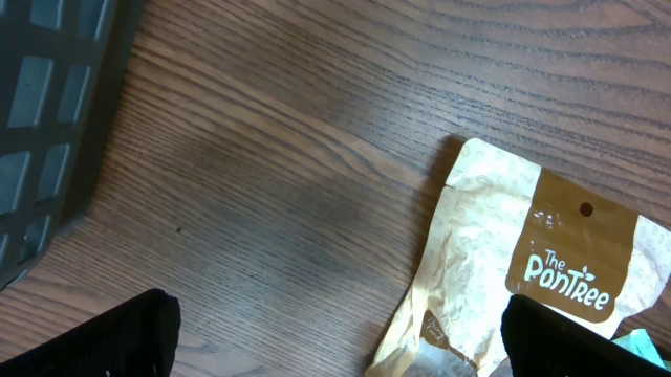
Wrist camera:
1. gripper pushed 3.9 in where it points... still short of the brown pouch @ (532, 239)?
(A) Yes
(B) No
B
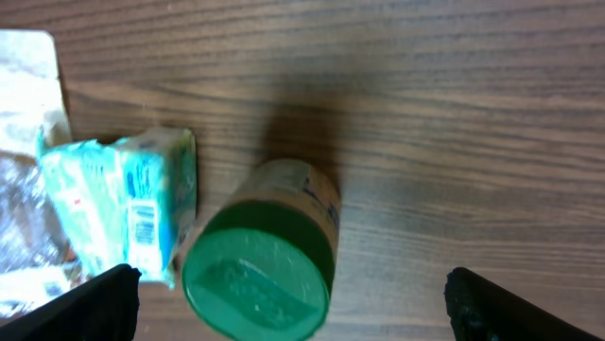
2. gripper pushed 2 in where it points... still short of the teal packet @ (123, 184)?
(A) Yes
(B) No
A
